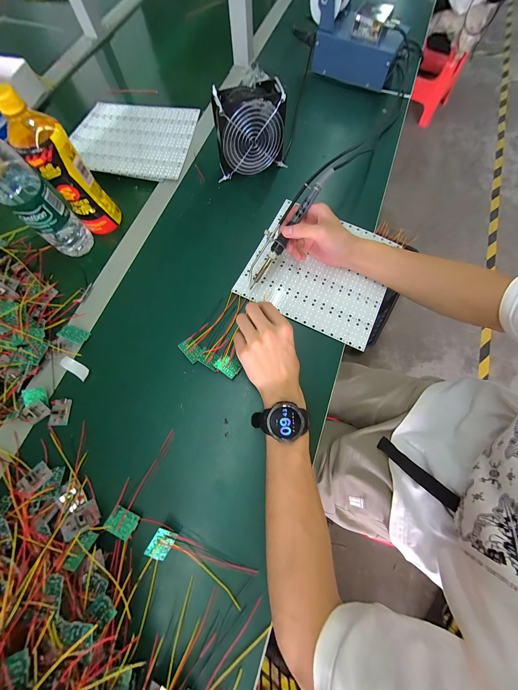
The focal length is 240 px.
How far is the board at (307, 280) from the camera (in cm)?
42.1
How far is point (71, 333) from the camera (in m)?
0.373
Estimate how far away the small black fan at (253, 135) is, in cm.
43.5
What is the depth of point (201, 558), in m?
0.278
